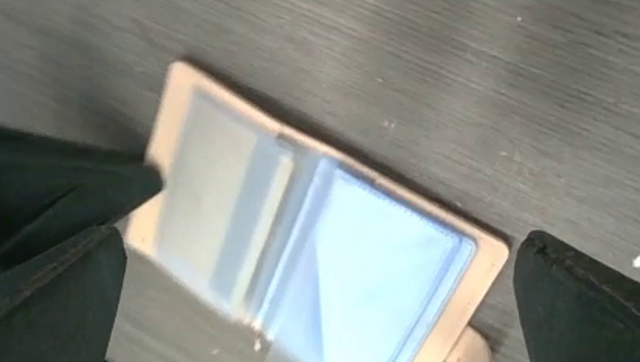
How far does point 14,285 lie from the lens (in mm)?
107

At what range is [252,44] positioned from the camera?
280 mm

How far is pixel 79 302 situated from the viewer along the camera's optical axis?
0.126m

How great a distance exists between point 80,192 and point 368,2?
0.472 ft

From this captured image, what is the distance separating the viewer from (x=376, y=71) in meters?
0.261

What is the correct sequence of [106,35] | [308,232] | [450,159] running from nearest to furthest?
[450,159] → [308,232] → [106,35]

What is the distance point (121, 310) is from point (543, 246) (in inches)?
11.02

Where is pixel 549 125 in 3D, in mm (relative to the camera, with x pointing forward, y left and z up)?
(240, -82, 20)

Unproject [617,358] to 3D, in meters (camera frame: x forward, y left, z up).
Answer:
(0.097, -0.043, -0.025)

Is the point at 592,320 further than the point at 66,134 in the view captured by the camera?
No

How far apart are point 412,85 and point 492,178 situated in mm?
46

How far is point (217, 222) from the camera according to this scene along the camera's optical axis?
309 mm

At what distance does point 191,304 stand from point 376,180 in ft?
0.411

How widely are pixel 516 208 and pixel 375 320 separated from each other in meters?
0.077

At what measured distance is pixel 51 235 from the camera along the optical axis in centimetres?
28.5

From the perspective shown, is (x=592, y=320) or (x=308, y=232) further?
(x=308, y=232)

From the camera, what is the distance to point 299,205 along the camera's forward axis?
289 millimetres

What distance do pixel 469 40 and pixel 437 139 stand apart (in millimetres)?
39

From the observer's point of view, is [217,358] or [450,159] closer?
[450,159]

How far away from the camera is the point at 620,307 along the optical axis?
0.317ft

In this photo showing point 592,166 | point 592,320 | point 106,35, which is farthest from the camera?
point 106,35

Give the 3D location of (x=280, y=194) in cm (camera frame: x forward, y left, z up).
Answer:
(29.1, 1.7, -0.6)

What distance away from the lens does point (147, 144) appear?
1.048 feet
